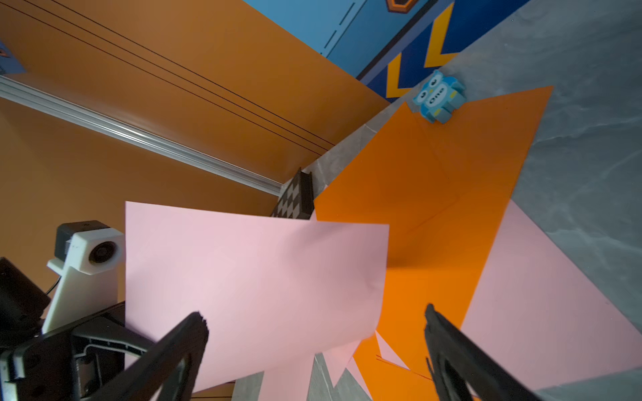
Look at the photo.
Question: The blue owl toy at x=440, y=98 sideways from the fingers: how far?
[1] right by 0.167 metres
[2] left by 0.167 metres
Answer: [1] right by 0.167 metres

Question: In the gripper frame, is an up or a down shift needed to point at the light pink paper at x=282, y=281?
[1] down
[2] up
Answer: [1] down

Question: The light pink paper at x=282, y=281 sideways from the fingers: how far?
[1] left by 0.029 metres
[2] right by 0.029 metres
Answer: [1] left by 0.029 metres

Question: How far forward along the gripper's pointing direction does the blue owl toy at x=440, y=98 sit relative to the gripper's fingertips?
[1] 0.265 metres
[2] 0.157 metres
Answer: [1] 0.265 metres

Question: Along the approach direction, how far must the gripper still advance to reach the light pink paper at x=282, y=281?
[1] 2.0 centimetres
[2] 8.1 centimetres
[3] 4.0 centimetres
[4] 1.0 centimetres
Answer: [2] 8.1 centimetres

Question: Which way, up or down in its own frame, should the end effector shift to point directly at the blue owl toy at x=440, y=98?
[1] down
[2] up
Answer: [2] up

